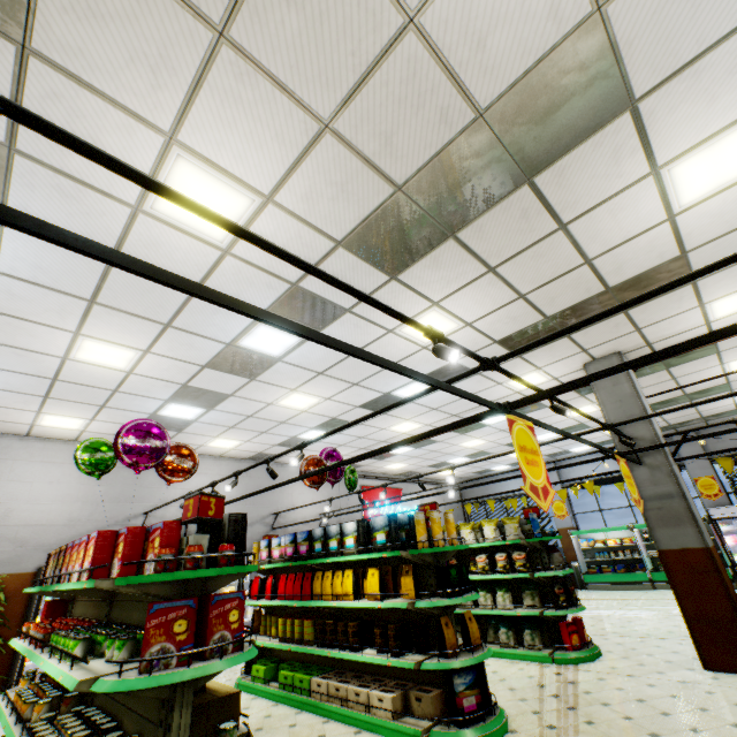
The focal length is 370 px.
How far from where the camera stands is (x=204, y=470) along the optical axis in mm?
10789

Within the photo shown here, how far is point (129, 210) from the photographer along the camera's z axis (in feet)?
11.4

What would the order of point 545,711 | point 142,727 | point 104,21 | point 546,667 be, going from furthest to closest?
point 546,667 > point 545,711 > point 142,727 > point 104,21

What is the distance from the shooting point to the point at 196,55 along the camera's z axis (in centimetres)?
249

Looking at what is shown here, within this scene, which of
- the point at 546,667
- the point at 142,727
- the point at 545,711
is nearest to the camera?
the point at 142,727

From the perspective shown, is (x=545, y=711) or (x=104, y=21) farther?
(x=545, y=711)

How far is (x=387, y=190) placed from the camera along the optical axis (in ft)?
11.6

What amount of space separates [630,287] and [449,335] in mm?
2633

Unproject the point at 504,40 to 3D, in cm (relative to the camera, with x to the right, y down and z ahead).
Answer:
(95, -229, 257)

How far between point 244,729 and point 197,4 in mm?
5204

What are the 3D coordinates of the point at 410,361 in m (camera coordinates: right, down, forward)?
(0.77, -0.14, 6.75)

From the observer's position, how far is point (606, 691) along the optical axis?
4953 millimetres

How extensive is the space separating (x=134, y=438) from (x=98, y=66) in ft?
13.4

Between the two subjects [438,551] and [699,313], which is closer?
[438,551]

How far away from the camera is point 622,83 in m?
2.88

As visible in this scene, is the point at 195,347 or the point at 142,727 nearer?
the point at 142,727

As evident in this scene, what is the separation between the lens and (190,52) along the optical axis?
2473 millimetres

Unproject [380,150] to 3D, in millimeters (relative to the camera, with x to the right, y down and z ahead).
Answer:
(105, -1886, 3186)

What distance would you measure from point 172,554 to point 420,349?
467 centimetres

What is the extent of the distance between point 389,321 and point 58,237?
15.0 ft

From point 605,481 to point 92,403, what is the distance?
1743 cm

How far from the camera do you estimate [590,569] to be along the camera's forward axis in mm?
14172

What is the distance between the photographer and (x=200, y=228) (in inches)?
147
